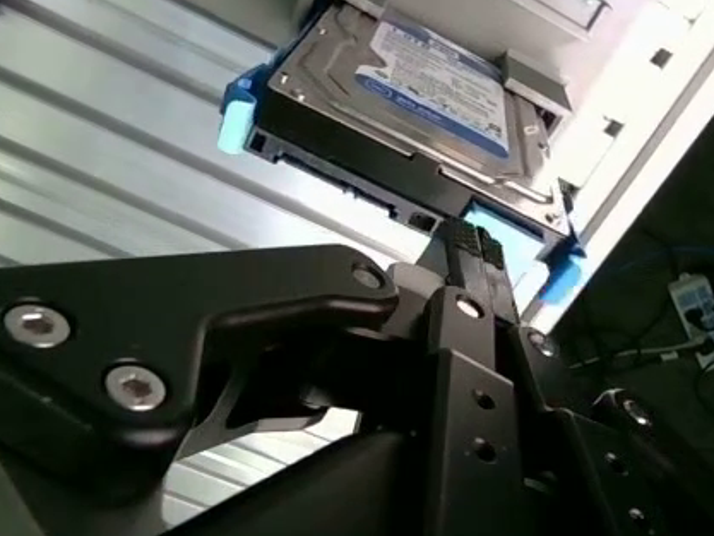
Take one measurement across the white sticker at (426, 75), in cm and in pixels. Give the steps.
Actual size ~ 5.8 cm
Edges: (371, 46), (506, 117)
Size in the image = sqrt((506 - 371)**2 + (117 - 46)**2) = 153 px
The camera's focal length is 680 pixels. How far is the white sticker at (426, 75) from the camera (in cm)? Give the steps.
Distance = focal length * actual size / size in the image = 680 * 5.8 / 153 = 25.8 cm
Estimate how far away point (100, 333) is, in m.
0.076
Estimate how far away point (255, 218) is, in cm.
38.8
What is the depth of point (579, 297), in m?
1.373
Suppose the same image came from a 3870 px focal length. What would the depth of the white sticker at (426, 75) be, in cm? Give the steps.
Distance = focal length * actual size / size in the image = 3870 * 5.8 / 153 = 146.7 cm
